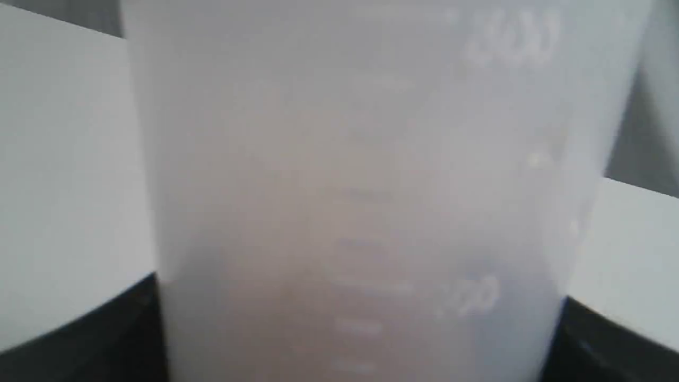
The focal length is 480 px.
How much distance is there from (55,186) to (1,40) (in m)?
0.374

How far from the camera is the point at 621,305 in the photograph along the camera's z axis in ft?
0.834

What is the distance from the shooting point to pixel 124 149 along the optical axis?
14.07 inches

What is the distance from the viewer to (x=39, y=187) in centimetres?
30.5

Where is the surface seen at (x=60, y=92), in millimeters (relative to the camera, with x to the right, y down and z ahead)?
(-260, -64, 444)

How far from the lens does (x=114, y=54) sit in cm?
55.4

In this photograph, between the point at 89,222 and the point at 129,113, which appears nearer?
the point at 89,222

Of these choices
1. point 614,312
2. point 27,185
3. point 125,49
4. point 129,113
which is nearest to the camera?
point 614,312

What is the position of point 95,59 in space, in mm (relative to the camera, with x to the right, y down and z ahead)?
(-275, -115, 537)

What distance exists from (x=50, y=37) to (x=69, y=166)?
34.9cm

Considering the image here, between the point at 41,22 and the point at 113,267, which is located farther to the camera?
the point at 41,22

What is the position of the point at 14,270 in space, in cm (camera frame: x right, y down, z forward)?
(-16.2, 5.3, 23.8)

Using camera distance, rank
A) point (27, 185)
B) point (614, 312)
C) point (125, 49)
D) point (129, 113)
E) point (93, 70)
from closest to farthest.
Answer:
point (614, 312) < point (27, 185) < point (129, 113) < point (93, 70) < point (125, 49)

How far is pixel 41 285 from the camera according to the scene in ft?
0.758

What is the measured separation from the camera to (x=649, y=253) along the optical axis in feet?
0.975

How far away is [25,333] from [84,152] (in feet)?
0.566

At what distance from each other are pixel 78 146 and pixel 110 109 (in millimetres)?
72

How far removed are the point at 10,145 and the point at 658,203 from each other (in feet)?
1.534

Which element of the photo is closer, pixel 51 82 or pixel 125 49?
pixel 51 82

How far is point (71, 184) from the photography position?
311 mm

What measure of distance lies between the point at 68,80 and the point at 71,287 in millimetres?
311

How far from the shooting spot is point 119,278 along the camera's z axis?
240 mm

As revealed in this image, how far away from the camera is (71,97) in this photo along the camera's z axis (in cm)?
43.6
